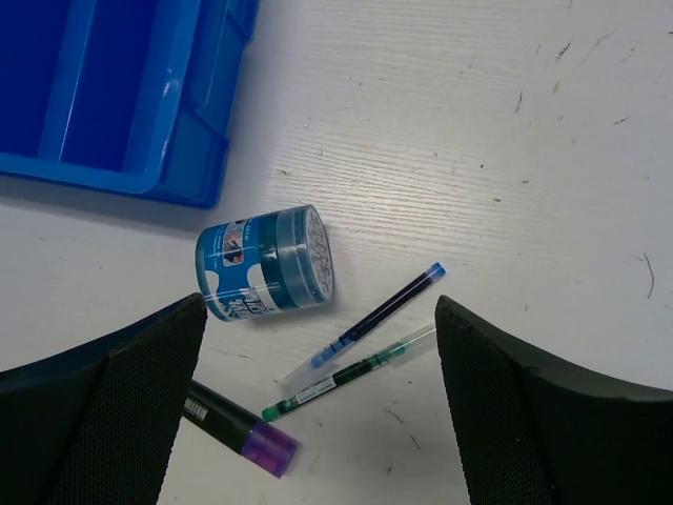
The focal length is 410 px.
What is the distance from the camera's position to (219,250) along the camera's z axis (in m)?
0.24

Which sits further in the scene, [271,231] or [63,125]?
[63,125]

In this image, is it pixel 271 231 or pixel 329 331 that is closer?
pixel 271 231

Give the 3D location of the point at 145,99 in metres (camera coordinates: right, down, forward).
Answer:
(-0.152, -0.127, 0.325)

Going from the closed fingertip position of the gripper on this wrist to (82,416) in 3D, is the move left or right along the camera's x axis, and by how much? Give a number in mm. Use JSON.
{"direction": "left", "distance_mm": 42}

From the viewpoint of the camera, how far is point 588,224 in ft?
0.86

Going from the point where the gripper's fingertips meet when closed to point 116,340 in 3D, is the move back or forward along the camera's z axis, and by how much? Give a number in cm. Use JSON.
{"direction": "back", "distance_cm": 4.9}

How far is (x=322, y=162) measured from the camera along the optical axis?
299mm

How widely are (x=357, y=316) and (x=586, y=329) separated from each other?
0.484 feet

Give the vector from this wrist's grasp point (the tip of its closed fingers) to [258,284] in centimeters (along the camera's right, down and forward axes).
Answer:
(-3.9, -0.2, 9.0)

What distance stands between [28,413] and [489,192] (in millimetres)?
269

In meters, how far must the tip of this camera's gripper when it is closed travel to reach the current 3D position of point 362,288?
0.14

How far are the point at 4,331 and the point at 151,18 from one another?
0.29m

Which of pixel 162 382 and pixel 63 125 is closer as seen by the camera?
pixel 162 382

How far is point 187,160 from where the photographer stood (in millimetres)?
264

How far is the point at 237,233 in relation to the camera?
0.25 meters

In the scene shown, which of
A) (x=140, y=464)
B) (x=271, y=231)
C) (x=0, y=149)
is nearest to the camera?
(x=140, y=464)

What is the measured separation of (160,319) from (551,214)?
9.74 inches

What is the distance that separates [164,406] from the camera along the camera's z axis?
11.5 cm

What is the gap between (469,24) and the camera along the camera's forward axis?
285 millimetres

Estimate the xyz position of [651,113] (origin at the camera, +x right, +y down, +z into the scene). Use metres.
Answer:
(0.201, -0.093, 0.260)

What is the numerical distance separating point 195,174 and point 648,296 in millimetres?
303

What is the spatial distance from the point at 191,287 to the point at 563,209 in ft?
0.88

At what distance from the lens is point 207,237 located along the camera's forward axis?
0.25 metres

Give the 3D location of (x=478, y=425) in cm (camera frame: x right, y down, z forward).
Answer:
(3.6, 4.3, 10.5)

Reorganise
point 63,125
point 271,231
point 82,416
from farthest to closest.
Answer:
point 63,125, point 271,231, point 82,416

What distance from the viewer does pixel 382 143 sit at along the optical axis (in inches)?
11.50
